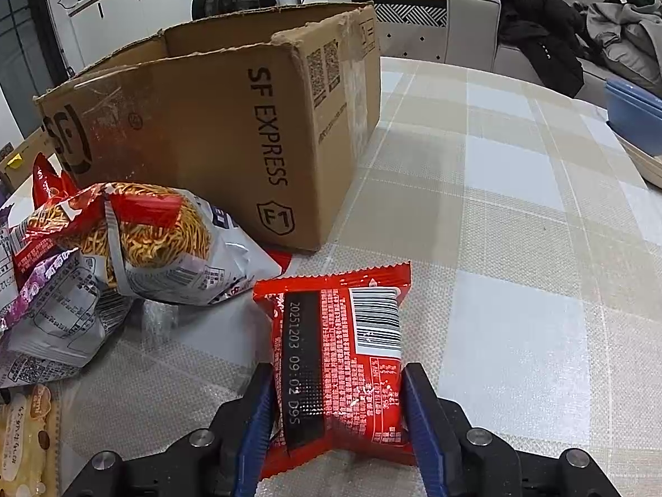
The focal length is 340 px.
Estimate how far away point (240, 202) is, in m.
0.159
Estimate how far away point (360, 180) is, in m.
0.223
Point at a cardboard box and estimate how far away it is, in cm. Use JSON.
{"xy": [250, 110], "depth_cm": 11.6}
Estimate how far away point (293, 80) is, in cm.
10.3
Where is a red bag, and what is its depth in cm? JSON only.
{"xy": [337, 327], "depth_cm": 11.9}
